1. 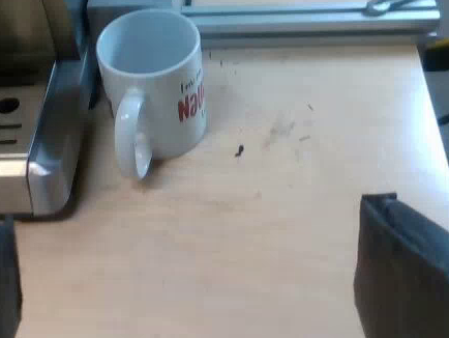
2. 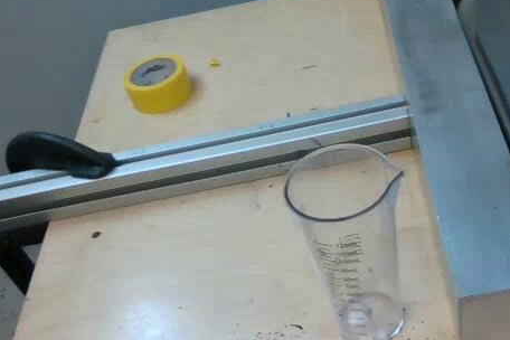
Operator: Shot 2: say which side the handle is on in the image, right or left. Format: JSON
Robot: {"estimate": "left"}
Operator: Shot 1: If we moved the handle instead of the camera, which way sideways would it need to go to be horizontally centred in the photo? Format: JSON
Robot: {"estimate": "right"}
